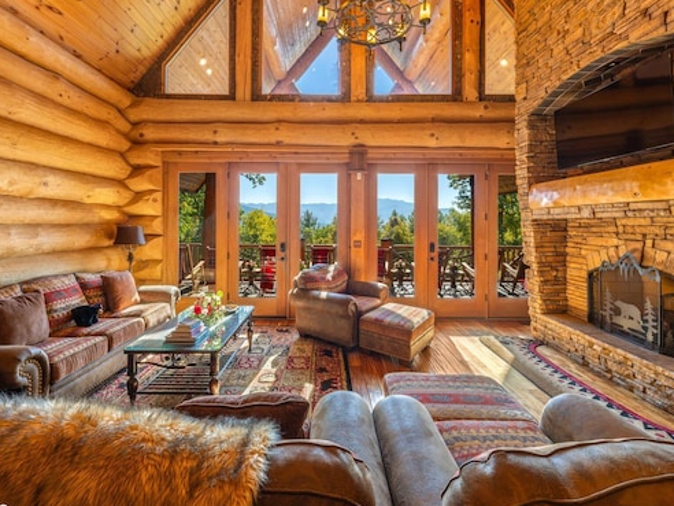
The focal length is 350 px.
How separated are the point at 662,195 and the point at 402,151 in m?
3.26

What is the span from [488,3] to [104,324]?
675 centimetres

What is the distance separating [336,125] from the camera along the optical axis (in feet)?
16.4

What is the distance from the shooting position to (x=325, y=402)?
61.9 inches

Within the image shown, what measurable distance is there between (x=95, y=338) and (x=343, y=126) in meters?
3.94

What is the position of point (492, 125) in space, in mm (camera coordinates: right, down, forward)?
(2242, -1857, 5085)

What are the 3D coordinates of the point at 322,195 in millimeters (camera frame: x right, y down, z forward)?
(-248, -941, 5594)

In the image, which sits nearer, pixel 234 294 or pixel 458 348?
pixel 458 348

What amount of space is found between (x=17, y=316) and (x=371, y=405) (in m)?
2.98

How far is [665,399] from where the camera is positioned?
110 inches

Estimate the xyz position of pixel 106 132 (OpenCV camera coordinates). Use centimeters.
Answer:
(-305, -160, 441)

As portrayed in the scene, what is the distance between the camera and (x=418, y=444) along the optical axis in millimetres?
1271

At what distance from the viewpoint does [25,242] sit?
11.4 feet

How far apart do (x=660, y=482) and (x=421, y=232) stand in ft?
16.6

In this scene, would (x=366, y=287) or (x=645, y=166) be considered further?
(x=366, y=287)

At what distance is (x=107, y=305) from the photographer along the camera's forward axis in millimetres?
3992

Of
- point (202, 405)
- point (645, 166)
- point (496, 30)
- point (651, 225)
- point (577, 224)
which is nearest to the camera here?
point (202, 405)

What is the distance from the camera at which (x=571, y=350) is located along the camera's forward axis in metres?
3.75

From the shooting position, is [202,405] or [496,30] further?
[496,30]

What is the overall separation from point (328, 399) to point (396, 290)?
171 inches

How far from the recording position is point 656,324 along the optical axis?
123 inches

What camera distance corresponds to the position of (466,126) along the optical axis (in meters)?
5.03

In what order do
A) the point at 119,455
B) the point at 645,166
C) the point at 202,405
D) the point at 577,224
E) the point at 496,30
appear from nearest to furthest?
the point at 119,455 → the point at 202,405 → the point at 645,166 → the point at 577,224 → the point at 496,30
